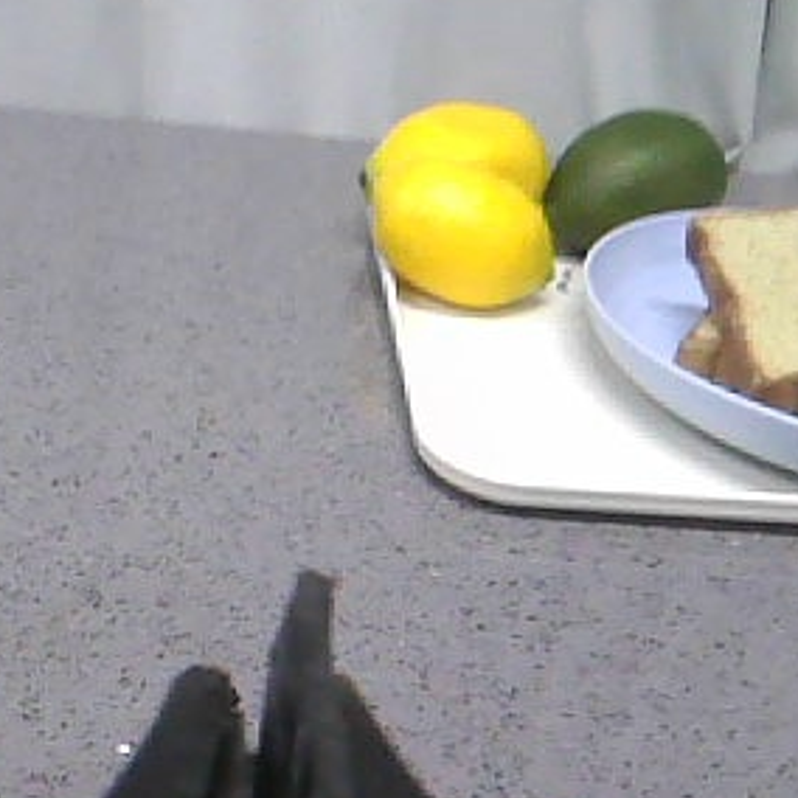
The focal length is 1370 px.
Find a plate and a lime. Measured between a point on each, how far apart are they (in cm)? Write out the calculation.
Plate: at (647, 296), depth ≈ 60.2 cm
Lime: at (647, 161), depth ≈ 61.4 cm
Offset in the image plane ≈ 6.1 cm
Depth offset = 61.4 - 60.2 = 1.2 cm
Straight-line distance = √(offset in the image plane² + depth offset²) = √(6.1² + 1.2²) = 6.2 cm
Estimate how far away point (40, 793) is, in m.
0.331
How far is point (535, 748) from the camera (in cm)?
35.9
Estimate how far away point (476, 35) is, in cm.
74.9
